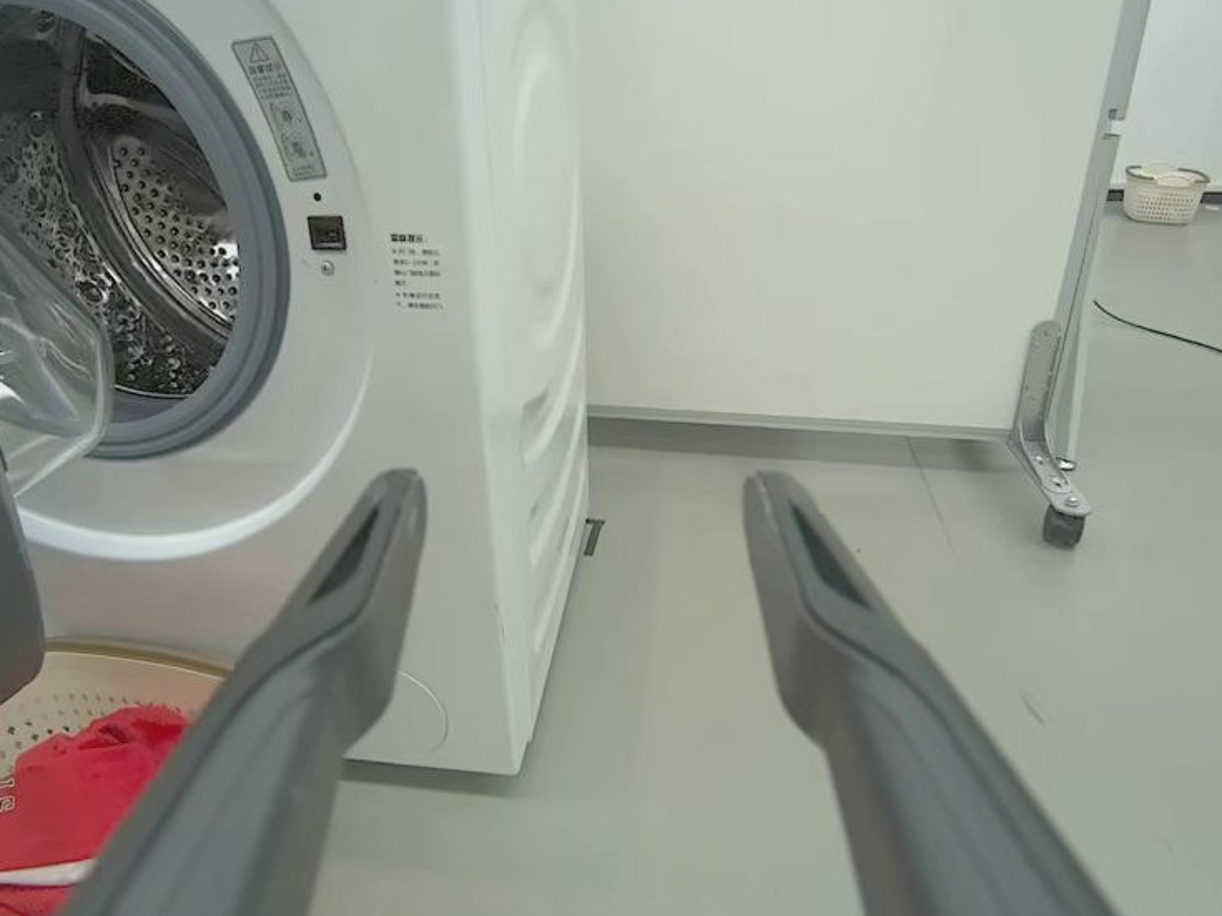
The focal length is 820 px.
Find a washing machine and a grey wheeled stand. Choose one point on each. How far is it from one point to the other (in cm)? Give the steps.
Washing machine: at (202, 35), depth ≈ 44.3 cm
Grey wheeled stand: at (1066, 514), depth ≈ 94.9 cm
Offset in the image plane ≈ 83.8 cm
Depth offset = 94.9 - 44.3 = 50.6 cm
Distance = √(offset in the image plane² + depth offset²) = √(83.8² + 50.6²) = 97.9 cm
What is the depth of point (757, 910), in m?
0.576
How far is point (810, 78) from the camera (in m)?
0.934
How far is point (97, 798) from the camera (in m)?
0.541
